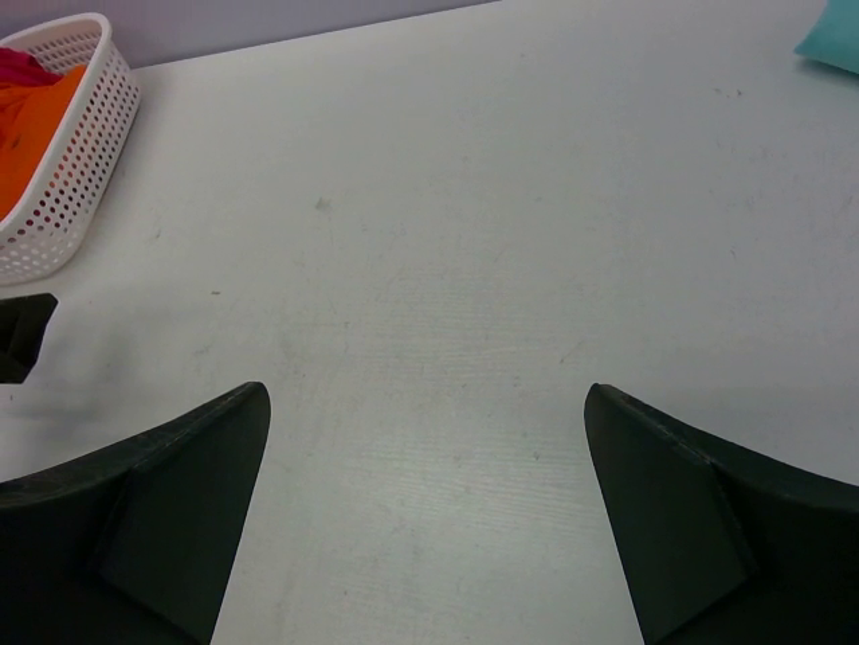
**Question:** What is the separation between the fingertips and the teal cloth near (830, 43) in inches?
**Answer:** 17.1 in

